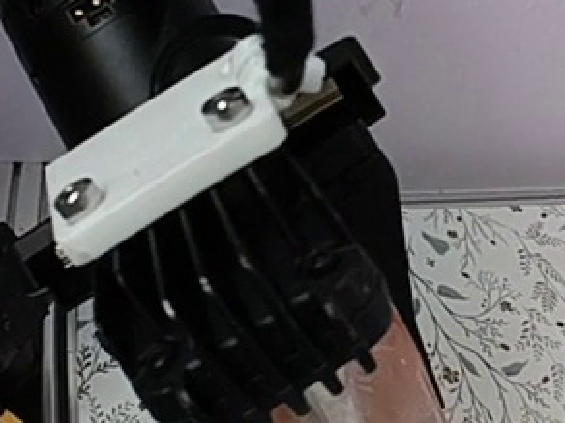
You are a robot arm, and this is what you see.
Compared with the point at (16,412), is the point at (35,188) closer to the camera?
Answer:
nope
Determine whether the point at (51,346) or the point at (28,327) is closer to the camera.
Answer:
the point at (28,327)
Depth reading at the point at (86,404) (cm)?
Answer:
roughly 47.9 centimetres
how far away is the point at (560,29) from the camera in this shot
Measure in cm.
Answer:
roughly 60.1 centimetres
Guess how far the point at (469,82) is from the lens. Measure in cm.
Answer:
roughly 63.5 centimetres
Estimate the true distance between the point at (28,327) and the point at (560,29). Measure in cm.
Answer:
roughly 54.7 centimetres
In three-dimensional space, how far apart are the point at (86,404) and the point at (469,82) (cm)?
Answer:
roughly 46.5 centimetres
